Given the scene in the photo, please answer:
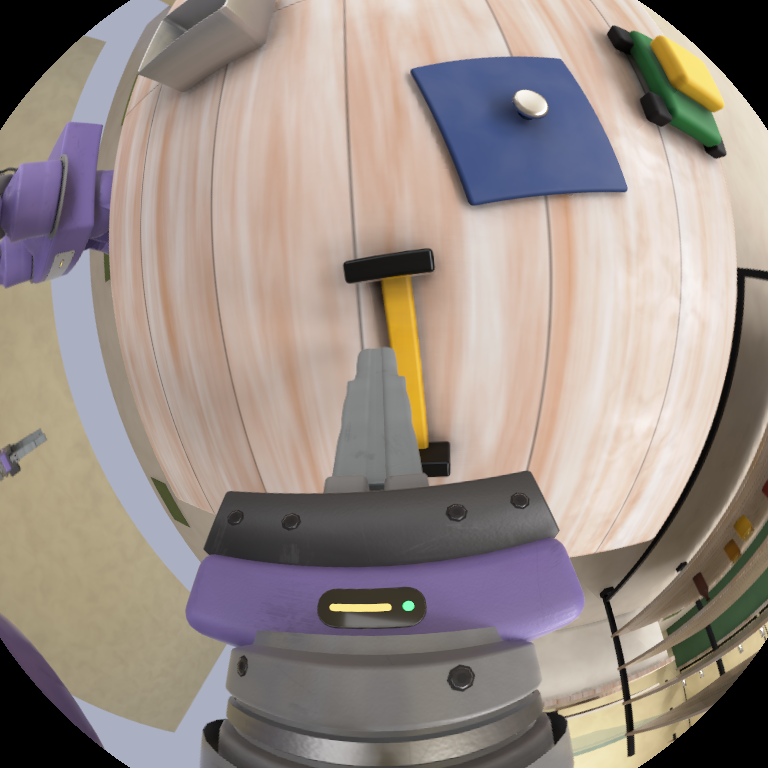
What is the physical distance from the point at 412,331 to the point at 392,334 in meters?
0.014

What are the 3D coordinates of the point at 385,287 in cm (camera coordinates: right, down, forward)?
(0.1, -6.4, 17.7)

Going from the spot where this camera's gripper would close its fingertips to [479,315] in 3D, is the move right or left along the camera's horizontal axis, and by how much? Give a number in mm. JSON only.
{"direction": "right", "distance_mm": 71}

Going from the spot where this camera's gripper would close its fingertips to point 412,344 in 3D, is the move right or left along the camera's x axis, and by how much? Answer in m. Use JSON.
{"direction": "right", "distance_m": 0.023}

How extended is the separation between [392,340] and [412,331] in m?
0.015

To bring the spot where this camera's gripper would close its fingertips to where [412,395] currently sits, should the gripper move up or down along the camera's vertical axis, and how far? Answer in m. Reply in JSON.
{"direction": "down", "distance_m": 0.022}

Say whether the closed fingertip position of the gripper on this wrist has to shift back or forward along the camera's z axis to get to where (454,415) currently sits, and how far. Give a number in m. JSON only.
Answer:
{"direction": "forward", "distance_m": 0.045}

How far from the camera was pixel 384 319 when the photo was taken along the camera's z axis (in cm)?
19.7

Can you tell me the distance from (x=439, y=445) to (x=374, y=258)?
0.483ft

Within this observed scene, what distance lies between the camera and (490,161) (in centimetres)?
13.4

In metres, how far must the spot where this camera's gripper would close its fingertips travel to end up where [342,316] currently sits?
0.058

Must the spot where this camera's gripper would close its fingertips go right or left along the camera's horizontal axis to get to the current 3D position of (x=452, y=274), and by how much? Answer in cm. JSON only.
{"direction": "right", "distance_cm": 5.1}

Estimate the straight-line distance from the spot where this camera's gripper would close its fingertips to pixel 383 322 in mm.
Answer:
43

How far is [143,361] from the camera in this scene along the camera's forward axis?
10.90 inches

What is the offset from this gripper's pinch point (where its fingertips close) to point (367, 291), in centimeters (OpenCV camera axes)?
(-0.8, -5.3, 2.5)

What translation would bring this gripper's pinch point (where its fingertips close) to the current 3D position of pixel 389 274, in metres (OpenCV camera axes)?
(0.007, -0.051, -0.012)

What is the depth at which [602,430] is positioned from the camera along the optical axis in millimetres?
188

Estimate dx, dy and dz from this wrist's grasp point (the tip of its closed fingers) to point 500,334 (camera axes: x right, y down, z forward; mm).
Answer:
(87, -21, 16)

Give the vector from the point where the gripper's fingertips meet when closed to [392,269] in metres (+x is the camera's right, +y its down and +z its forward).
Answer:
(0.009, -0.053, -0.014)

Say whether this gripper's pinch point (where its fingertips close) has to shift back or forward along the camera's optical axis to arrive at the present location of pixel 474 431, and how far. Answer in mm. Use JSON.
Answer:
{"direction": "forward", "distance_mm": 46}
